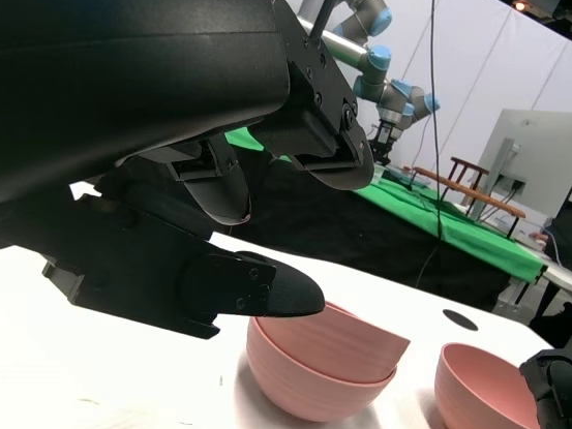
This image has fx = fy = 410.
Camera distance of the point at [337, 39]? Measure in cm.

131.6 centimeters

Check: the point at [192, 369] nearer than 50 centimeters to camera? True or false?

True

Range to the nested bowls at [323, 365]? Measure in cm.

26.4 centimeters

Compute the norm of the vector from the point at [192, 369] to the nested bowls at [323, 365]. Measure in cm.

10.2 centimeters

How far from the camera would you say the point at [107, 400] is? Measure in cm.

24.8 centimeters

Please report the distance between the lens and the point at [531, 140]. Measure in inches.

60.2 inches

